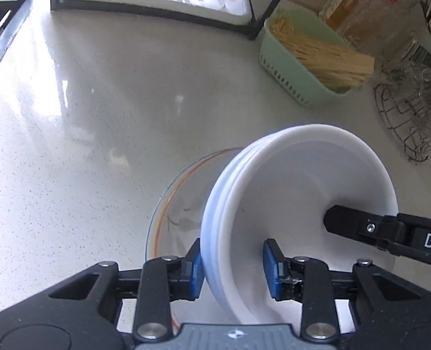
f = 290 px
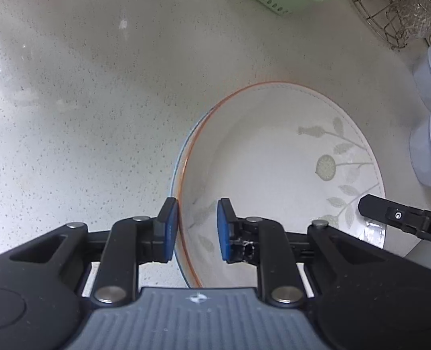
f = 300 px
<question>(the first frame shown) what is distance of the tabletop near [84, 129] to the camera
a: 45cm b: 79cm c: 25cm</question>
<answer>c</answer>
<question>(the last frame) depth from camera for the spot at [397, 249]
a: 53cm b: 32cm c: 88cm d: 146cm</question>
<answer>b</answer>
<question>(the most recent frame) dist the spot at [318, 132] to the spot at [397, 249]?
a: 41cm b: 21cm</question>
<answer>b</answer>
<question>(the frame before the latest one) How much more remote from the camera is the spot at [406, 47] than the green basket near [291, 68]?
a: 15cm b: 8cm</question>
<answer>b</answer>
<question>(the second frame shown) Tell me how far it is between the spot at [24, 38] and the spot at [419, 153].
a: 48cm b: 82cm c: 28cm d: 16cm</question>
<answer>a</answer>
